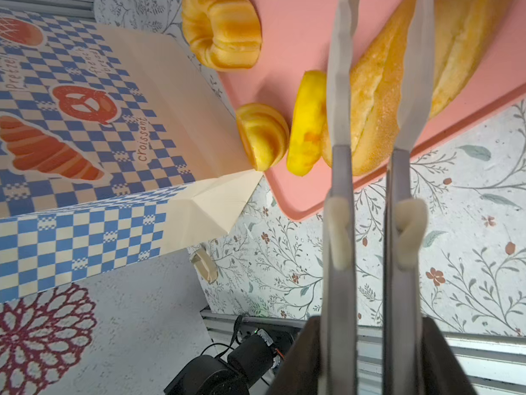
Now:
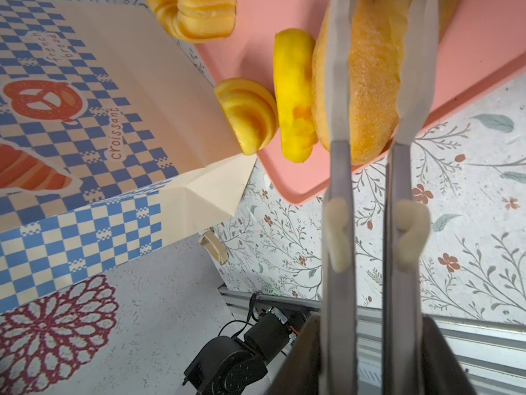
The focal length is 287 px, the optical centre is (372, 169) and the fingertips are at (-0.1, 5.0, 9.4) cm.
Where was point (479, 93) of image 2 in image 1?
[463, 128]
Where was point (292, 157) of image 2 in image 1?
[295, 171]
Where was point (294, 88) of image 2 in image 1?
[310, 117]
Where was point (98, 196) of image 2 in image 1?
[124, 191]
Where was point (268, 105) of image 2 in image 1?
[282, 128]
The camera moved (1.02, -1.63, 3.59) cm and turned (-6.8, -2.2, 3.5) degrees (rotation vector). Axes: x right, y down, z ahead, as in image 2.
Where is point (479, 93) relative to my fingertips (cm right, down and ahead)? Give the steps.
In image 1: (463, 128)
Lens distortion: small
Corrected for the turn = (463, 128) rotated by (6.8, 2.2, -3.5) degrees = (474, 86)
Parallax in y = 86 - 93 = -7 px, too small to triangulate
Depth by eye ≈ 17.0 cm
Right of the camera ≈ 6.3 cm
Down from the camera ≈ -4.2 cm
Offset = (right, down, depth) - fingertips = (6.3, -4.2, 17.0) - (-0.1, 5.0, 9.4) = (6.4, -9.2, 7.6) cm
Between the fingers? no
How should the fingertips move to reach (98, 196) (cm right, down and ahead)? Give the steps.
In image 1: (124, 191)
Lens distortion: small
Corrected for the turn = (124, 191) rotated by (6.8, 2.2, -3.5) degrees = (144, 171)
Parallax in x = 144 - 98 = 46 px
Pixels from centre = 144 - 372 = -228 px
Depth = (focal length · move right - pixels from centre · move ahead) / parallax = (287 · 1.02 - (-228) · 3.59) / 46 = (292.74 - (-818.52)) / 46 = 1111.26 / 46 = 24.2 cm
Right of the camera ≈ -23.2 cm
Down from the camera ≈ 2.1 cm
Offset = (right, down, depth) - fingertips = (-23.2, 2.1, 24.2) - (-0.1, 5.0, 9.4) = (-23.1, -2.9, 14.8) cm
Between the fingers? no
